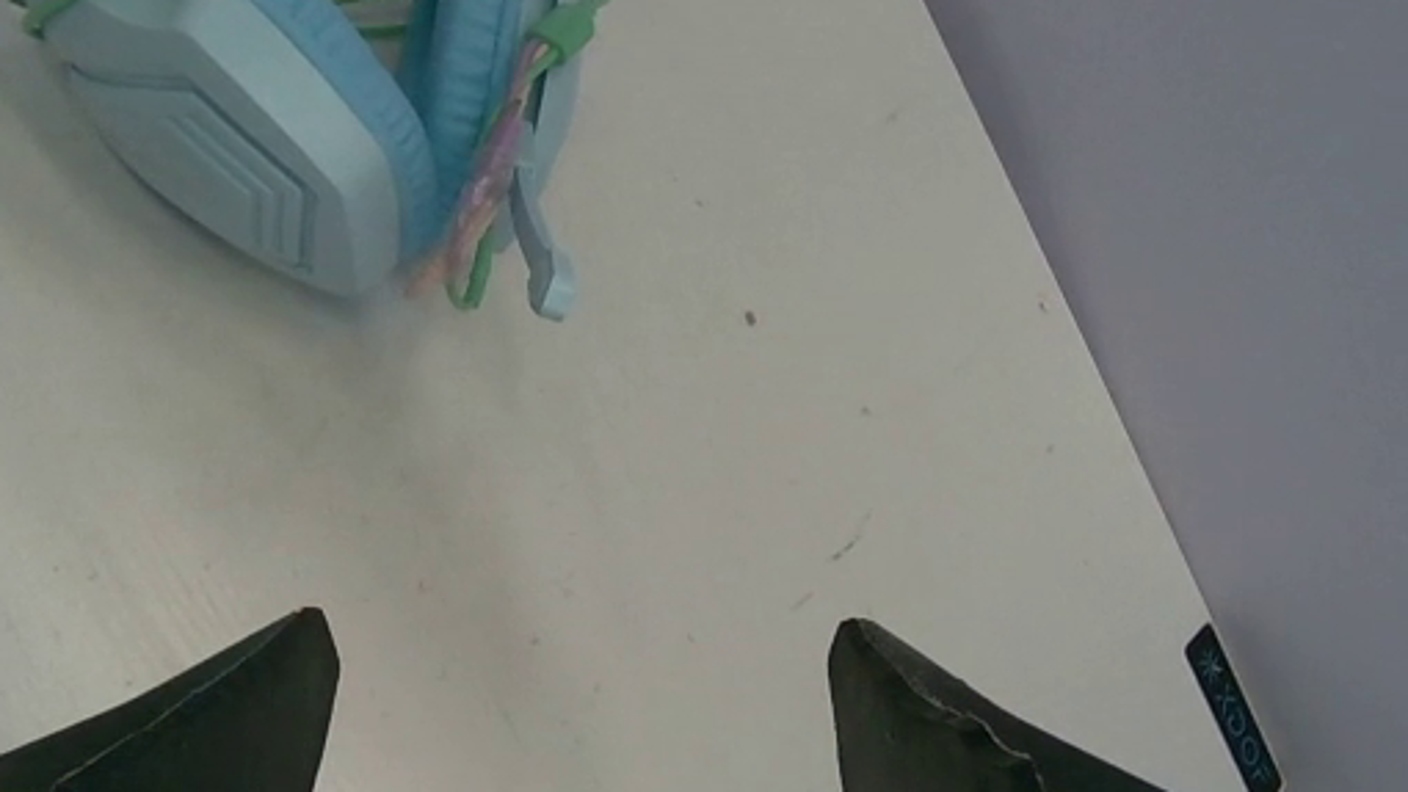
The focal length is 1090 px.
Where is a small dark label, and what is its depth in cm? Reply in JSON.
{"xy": [1252, 757], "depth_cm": 61.6}
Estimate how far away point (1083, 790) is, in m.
0.089
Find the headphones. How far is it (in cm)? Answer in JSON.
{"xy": [216, 67], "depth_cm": 27.8}
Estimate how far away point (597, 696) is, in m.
0.410
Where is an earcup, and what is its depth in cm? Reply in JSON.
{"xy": [462, 48], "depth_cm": 32.2}
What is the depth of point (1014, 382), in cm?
56.6
